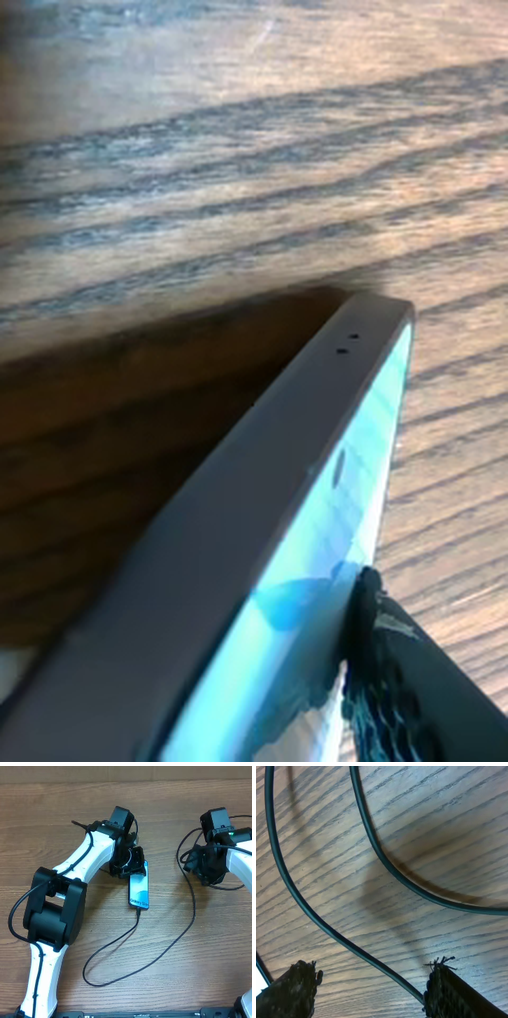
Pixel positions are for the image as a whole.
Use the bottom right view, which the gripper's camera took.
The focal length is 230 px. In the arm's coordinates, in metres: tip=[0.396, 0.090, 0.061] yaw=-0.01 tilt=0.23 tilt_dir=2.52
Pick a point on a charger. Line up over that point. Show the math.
Charger: pixel (284, 871)
Where the gripper would land: (394, 912)
Error right in the image ≈ -0.064 m
Error up in the image ≈ 0.031 m
Image right, in the arm's axes = (cos(yaw), sin(yaw)) = (cos(-0.01), sin(-0.01)) = (1.000, -0.010)
Image up, in the arm's axes = (-sin(yaw), cos(yaw)) = (0.010, 1.000)
Move = error right × image right + error up × image up = -0.064 × (1.000, -0.010) + 0.031 × (0.010, 1.000) = (-0.064, 0.032) m
New position = tip + move = (0.396, 0.090) + (-0.064, 0.032) = (0.332, 0.122) m
Distance to move = √((-0.064)² + 0.032²) = 0.072 m
Lined up before moving (within 0.02 m)? 0.072 ≥ 0.02, so no
